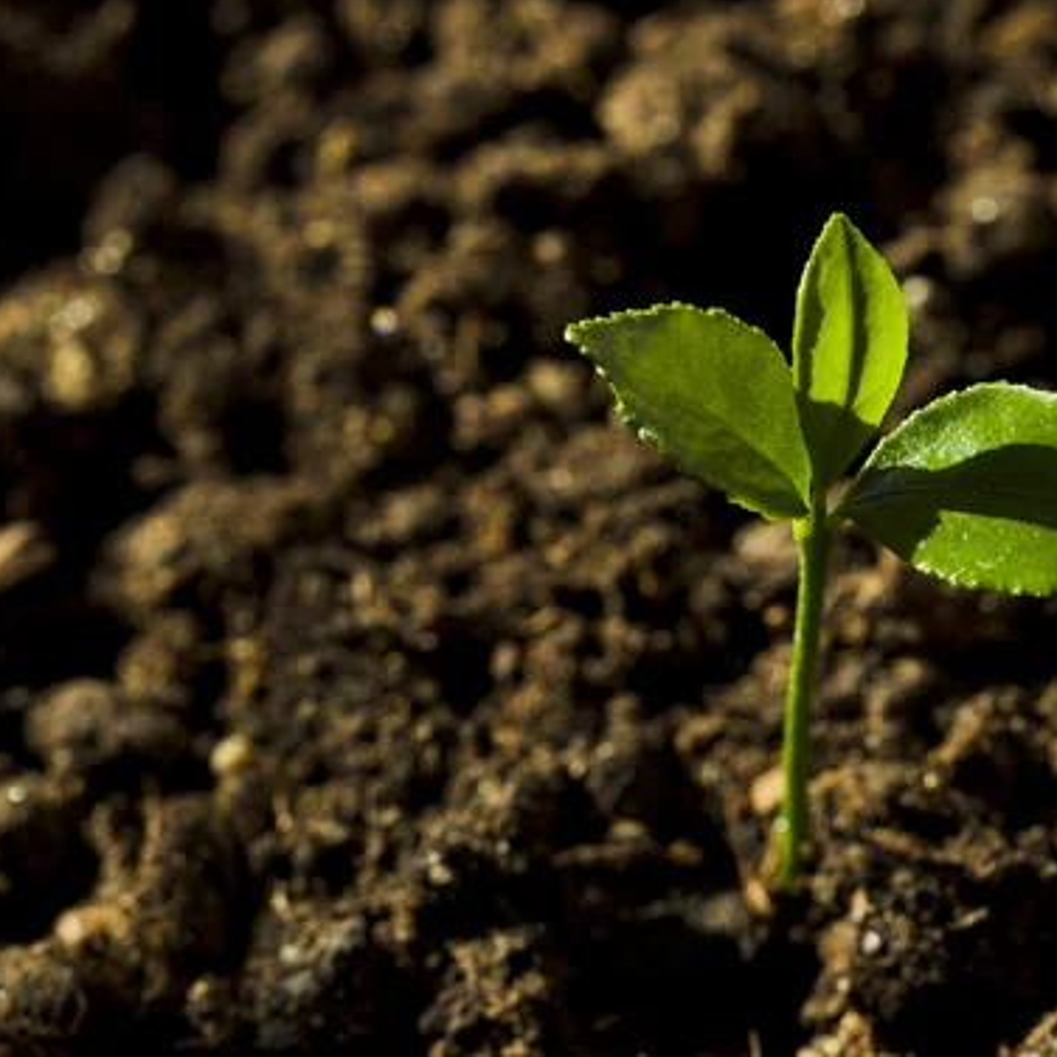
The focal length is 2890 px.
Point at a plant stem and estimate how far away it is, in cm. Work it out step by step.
Pixel: (802, 687)
Edges: (785, 884), (819, 498)
Size in pixels = √((819 - 785)² + (884 - 498)²) = 387 px
Actual size ≈ 2.9 cm
Depth = focal length · actual size / size in pixels = 2890 · 2.9 / 387 = 21.7 cm
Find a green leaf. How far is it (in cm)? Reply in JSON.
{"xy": [1024, 496], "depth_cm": 20.1}
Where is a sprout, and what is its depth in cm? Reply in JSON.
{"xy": [912, 484], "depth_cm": 20.4}
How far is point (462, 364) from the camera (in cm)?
28.1
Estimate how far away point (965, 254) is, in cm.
28.2
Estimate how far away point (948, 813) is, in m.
0.23
